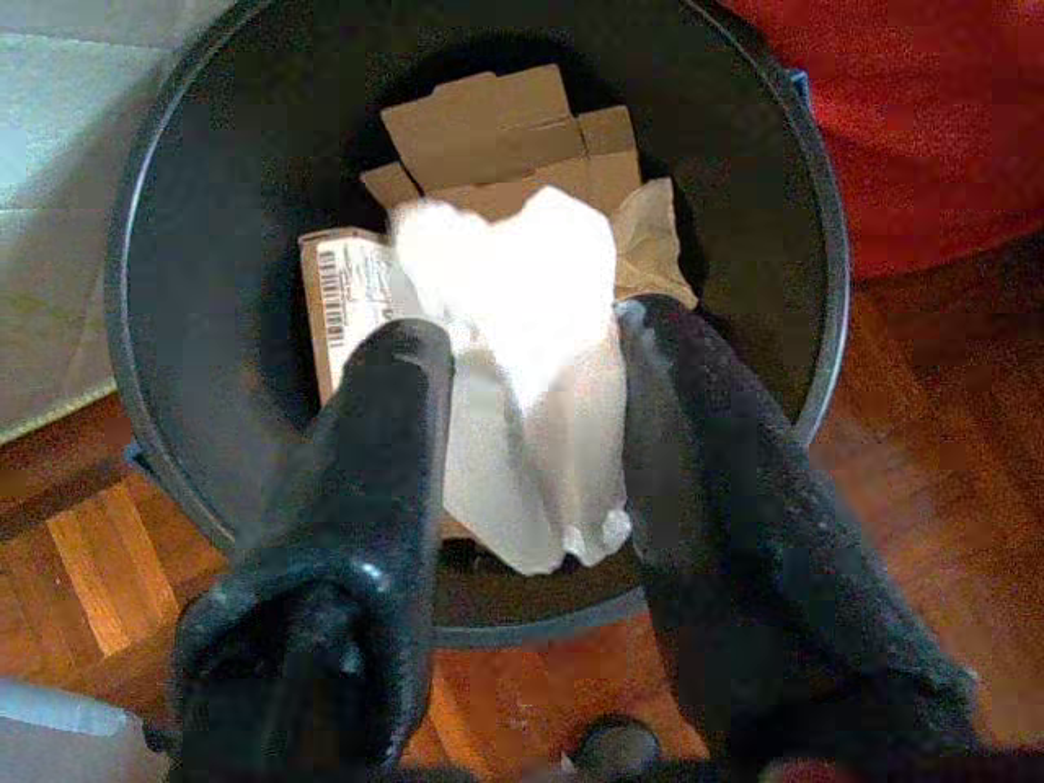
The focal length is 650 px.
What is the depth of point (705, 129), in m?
0.295
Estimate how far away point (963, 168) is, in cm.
33.4
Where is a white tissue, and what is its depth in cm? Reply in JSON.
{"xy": [516, 286], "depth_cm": 10.1}
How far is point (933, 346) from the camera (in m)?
0.529
